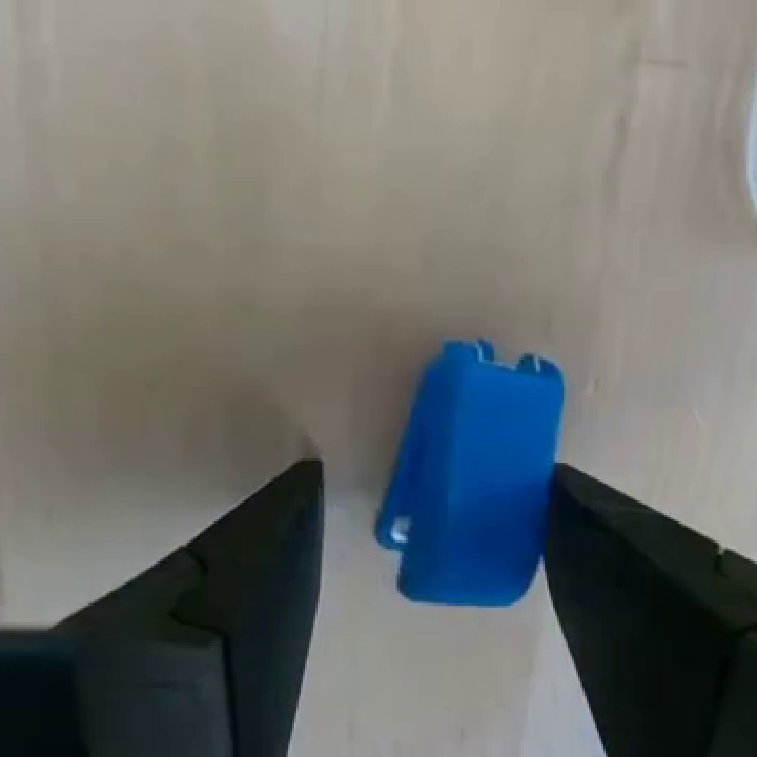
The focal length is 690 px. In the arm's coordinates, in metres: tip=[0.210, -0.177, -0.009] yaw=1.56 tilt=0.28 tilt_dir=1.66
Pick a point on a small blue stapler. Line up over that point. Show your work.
Small blue stapler: at (467, 495)
Spot straight below the gripper: (440, 491)
Gap right in the image ≈ 0.000 m
Gap up in the image ≈ 0.005 m
Image right, in the arm's axes = (cos(yaw), sin(yaw)) = (cos(1.56), sin(1.56)) = (0.011, 1.000)
Image up, in the arm's axes = (-sin(yaw), cos(yaw)) = (-1.000, 0.011)
Move = gap right × image right + gap up × image up = 0.000 × (0.011, 1.000) + 0.005 × (-1.000, 0.011) = (-0.005, 0.000) m
Goal = tip + move = (0.210, -0.177) + (-0.005, 0.000) = (0.205, -0.177) m
Length of the move = √((-0.005)² + 0.000²) = 0.005 m
Lined up already (within 0.02 m)? 0.005 < 0.02, so yes
